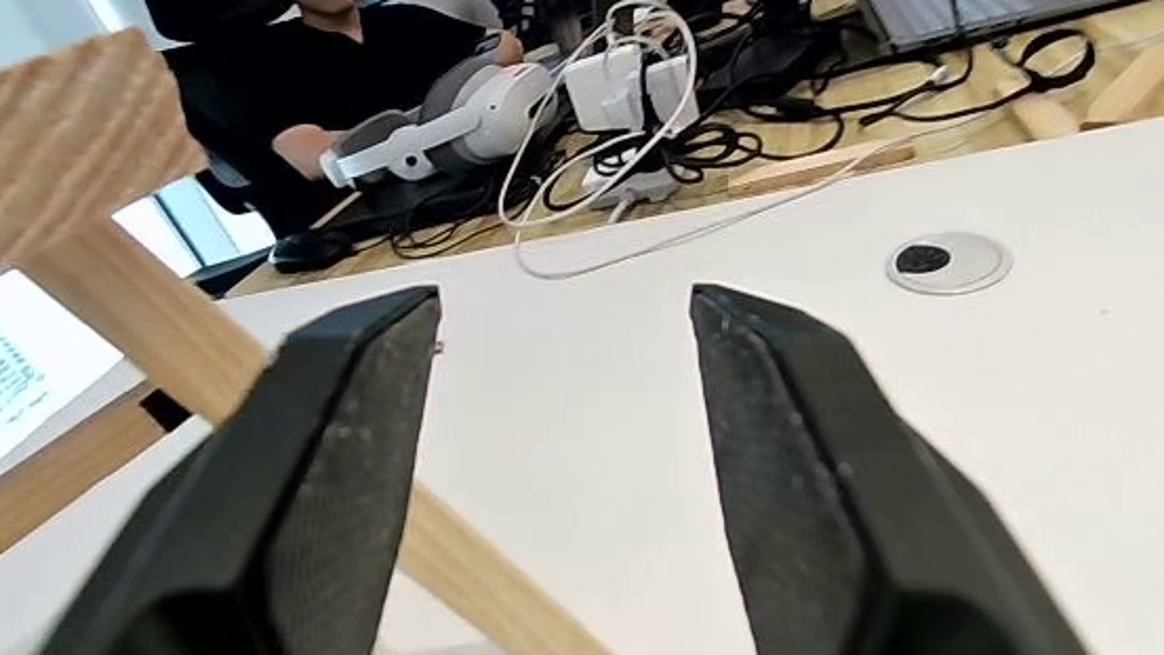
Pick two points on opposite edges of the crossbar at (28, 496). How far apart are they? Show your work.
Real size ≈ 1.4 cm
Edges: (8, 468), (45, 520)
Apparent size = sqrt((45 - 8)^2 + (520 - 468)^2) = 64 px
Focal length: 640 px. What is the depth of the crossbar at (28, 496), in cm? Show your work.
Distance from the camera = focal length * real size / apparent size = 640 * 1.4 / 64 = 14.0 cm
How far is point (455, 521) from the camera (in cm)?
15.5
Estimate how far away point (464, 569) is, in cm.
15.3
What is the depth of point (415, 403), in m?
0.09
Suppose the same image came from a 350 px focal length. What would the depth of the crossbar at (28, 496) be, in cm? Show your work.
Distance from the camera = focal length * real size / apparent size = 350 * 1.4 / 64 = 7.7 cm
